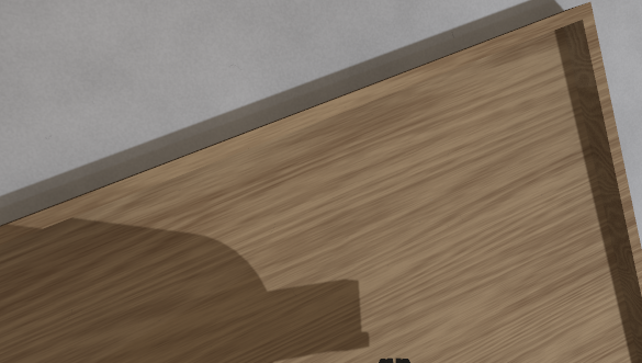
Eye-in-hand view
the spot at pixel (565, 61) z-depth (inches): 6.0
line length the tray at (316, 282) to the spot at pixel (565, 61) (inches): 4.6
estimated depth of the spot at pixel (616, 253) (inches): 6.5
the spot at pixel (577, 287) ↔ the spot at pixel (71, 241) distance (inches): 7.0
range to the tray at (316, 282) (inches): 5.9
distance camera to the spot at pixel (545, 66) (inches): 5.9
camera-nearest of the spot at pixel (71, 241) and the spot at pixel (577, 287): spot at pixel (71, 241)
